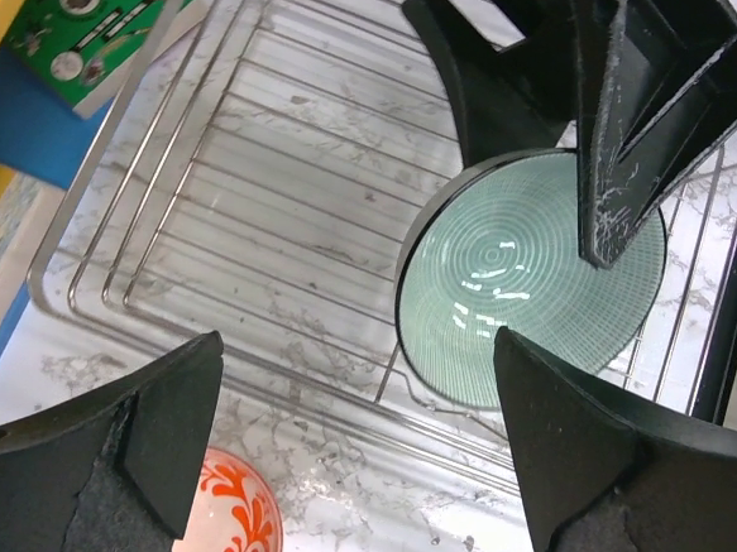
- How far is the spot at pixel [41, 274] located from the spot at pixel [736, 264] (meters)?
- 0.510 meters
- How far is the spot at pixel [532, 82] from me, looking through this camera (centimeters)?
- 23.7 centimeters
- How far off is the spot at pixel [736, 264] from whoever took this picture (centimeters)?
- 41.5 centimeters
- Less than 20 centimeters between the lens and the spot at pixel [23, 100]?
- No
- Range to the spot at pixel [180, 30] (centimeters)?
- 39.3 centimeters
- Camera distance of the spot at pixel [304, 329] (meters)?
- 0.378 meters
